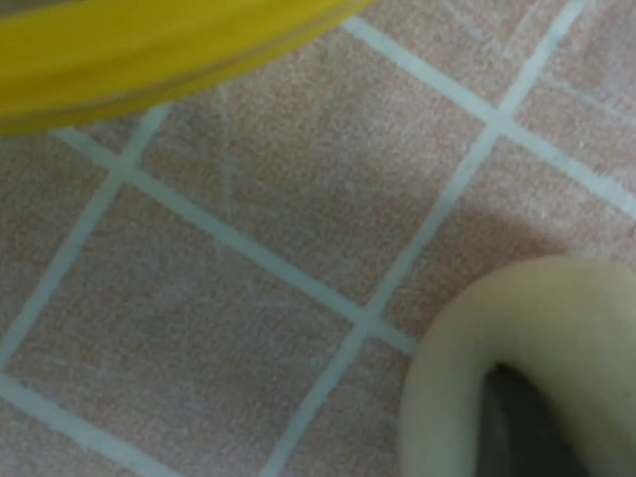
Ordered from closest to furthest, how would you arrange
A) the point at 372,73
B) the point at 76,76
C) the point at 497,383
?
the point at 76,76 < the point at 497,383 < the point at 372,73

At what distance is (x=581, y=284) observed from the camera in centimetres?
11.6

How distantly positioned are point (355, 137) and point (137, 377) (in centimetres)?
5.5

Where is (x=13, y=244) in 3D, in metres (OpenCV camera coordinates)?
(-0.050, 0.001, 0.130)

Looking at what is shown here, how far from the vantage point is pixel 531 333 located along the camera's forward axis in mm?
112

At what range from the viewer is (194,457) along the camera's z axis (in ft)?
0.458

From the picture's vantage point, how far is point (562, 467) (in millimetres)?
90

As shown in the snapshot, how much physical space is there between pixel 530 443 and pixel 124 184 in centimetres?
7.4

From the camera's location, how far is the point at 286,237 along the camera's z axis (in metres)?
0.136

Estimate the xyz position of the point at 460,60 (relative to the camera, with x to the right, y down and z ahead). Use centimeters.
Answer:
(2.3, -2.9, 13.6)

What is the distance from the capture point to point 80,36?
0.080 meters

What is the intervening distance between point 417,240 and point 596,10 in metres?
0.048

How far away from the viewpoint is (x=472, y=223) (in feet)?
0.459

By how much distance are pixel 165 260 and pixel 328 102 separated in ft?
0.123

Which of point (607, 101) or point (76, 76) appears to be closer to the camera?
point (76, 76)

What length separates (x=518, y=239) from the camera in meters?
0.142

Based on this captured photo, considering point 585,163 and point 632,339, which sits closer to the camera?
point 632,339

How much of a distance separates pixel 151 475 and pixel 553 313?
73mm

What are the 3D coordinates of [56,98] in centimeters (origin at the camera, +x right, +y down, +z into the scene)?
(-2.7, -1.5, 8.4)

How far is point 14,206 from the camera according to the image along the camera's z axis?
0.129 metres

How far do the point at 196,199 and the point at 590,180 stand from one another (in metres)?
0.067

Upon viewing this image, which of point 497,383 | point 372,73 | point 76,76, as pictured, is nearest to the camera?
point 76,76

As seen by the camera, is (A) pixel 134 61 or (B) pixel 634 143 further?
(B) pixel 634 143
